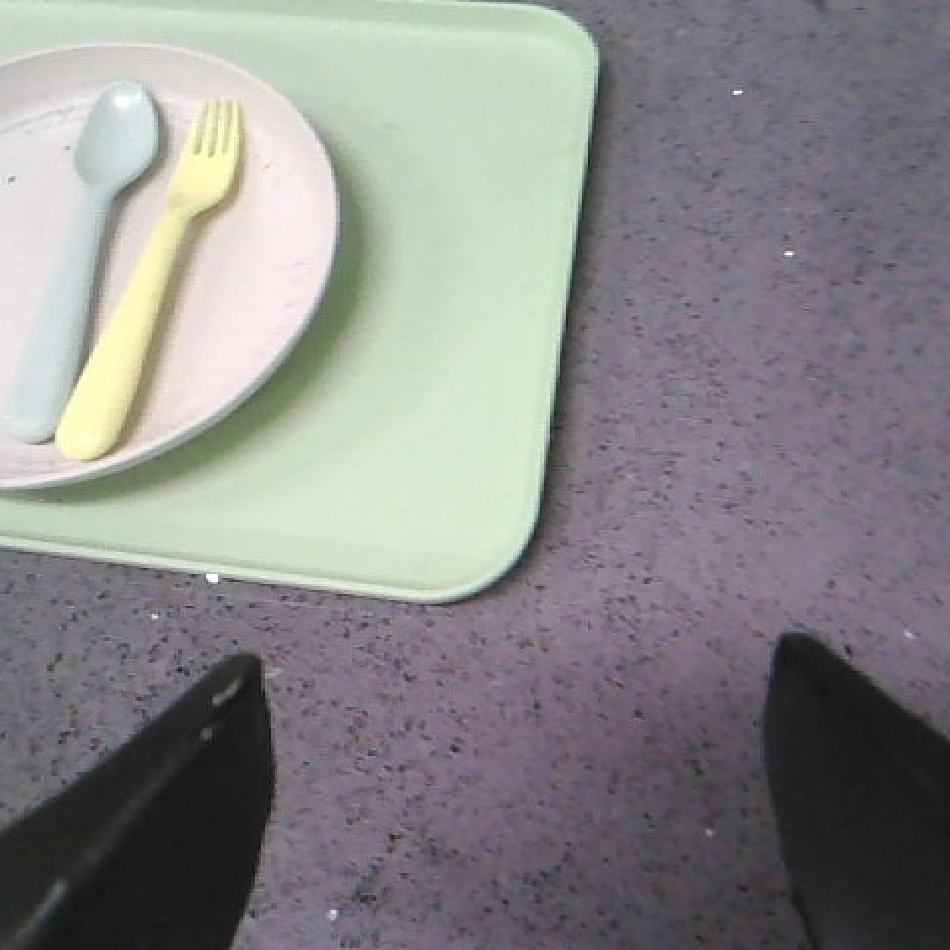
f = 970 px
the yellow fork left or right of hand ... left
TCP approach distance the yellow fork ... 214 millimetres
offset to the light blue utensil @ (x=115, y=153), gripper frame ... 160 millimetres left, then 46 millimetres up, then 300 millimetres forward
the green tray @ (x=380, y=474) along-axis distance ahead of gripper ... 207 millimetres
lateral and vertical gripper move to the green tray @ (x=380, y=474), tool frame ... 49 millimetres left, then 51 millimetres down
